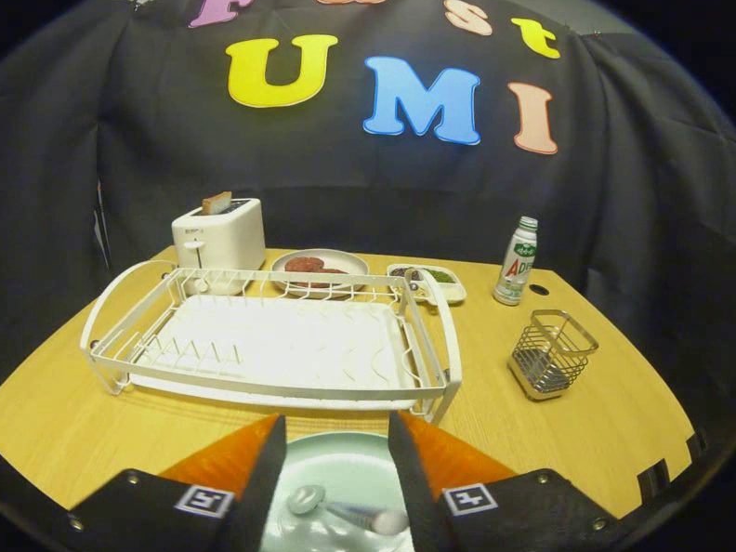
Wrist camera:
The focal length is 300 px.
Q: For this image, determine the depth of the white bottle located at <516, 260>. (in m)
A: 0.564 m
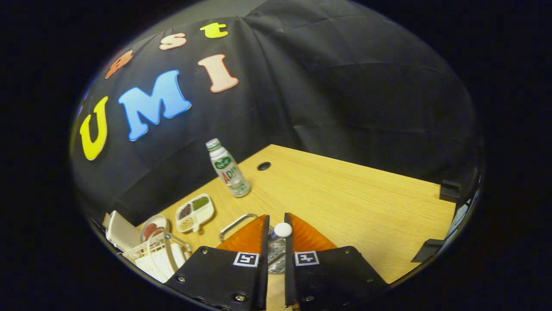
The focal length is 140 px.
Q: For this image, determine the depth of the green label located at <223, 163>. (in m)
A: 0.346 m
